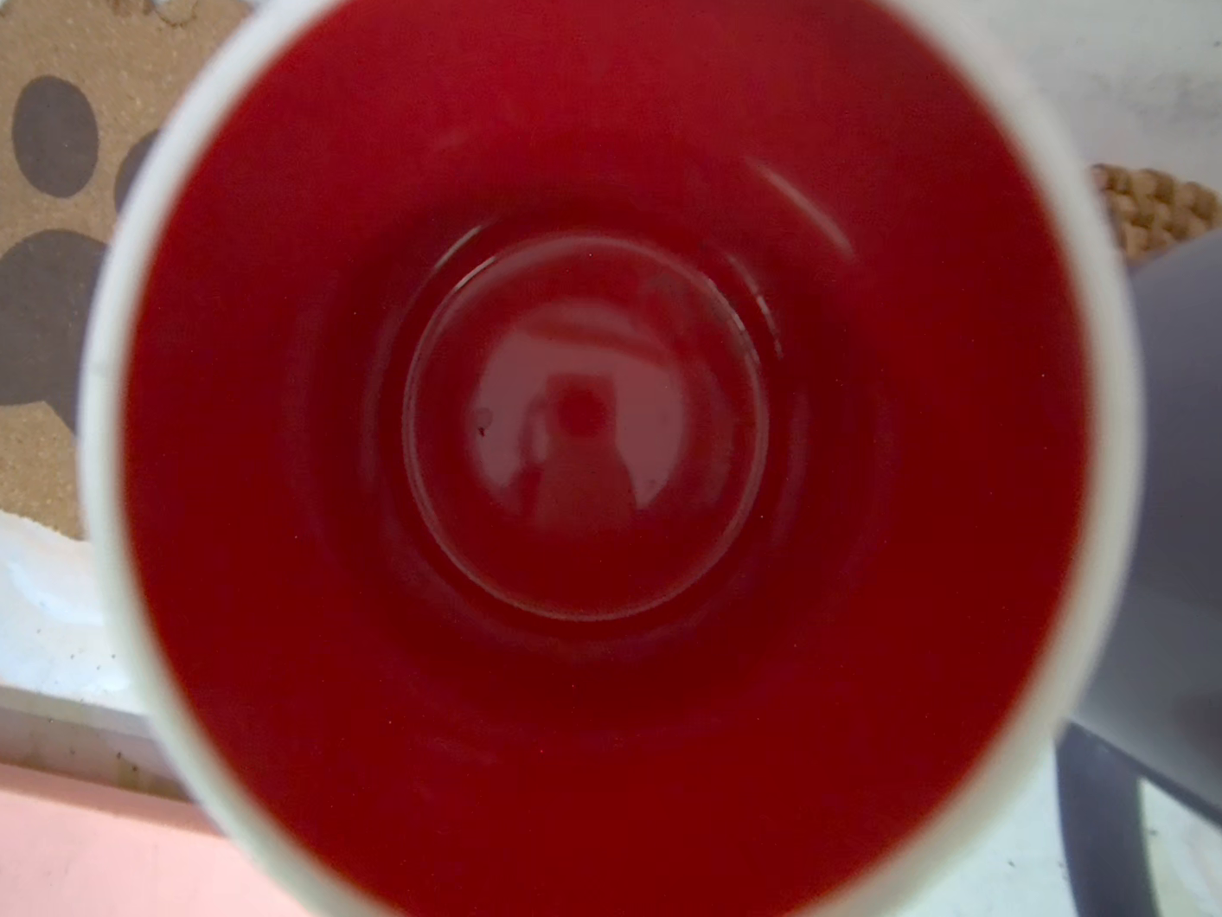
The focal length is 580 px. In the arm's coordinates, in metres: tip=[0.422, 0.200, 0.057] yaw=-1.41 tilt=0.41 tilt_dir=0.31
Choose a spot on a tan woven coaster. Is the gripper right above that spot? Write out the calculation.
Tan woven coaster: at (1162, 212)
Spot straight below the gripper: (572, 642)
Error right in the image: about 0.125 m
Error up in the image: about 0.090 m
Image right, in the arm's axes = (cos(yaw), sin(yaw)) = (cos(-1.41), sin(-1.41)) = (0.160, -0.987)
Image up, in the arm's axes = (-sin(yaw), cos(yaw)) = (0.987, 0.160)
Move = error right * image right + error up * image up = 0.125 * (0.160, -0.987) + 0.090 * (0.987, 0.160) = (0.109, -0.109) m
Target = tip + move = (0.422, 0.200) + (0.109, -0.109) = (0.531, 0.091) m
Length of the move = sqrt(0.109^2 + (-0.109)^2) = 0.154 m
Lined up (within 0.02 m)? 0.154 >= 0.02, so no
